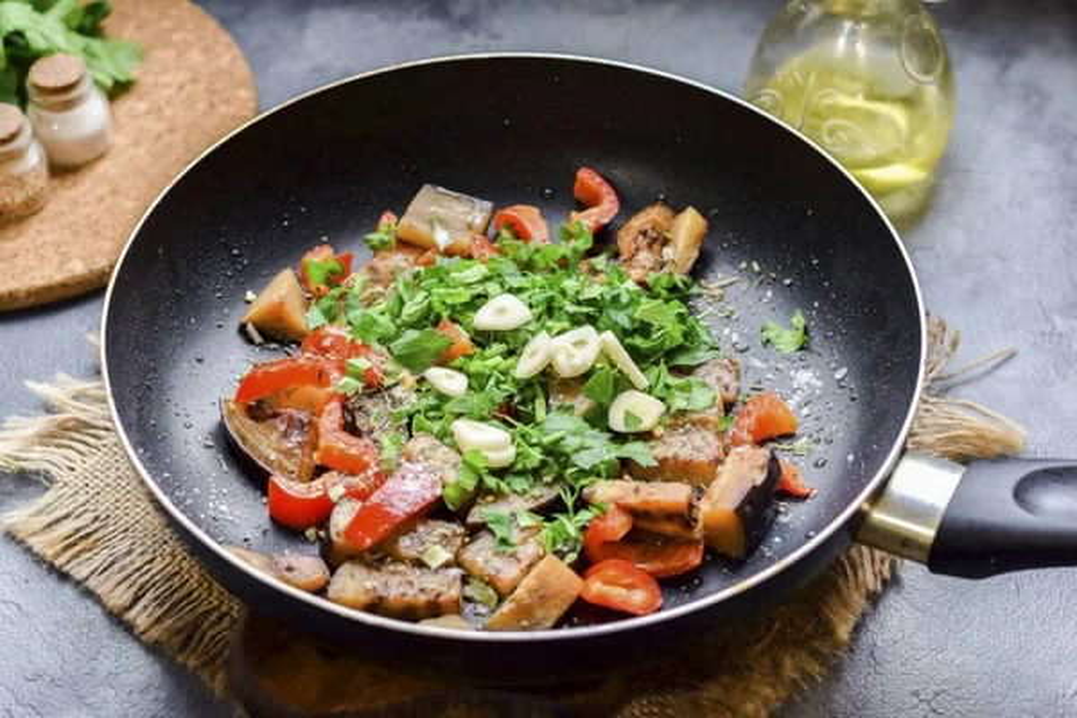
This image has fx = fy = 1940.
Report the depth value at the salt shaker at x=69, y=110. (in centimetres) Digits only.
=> 80.7
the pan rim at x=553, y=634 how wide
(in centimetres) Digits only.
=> 24.6
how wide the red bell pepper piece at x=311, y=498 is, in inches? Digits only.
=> 0.6
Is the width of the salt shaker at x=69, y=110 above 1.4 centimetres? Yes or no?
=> Yes.
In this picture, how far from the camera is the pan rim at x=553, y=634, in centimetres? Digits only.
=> 56.3
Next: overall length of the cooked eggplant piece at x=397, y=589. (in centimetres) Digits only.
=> 4.2
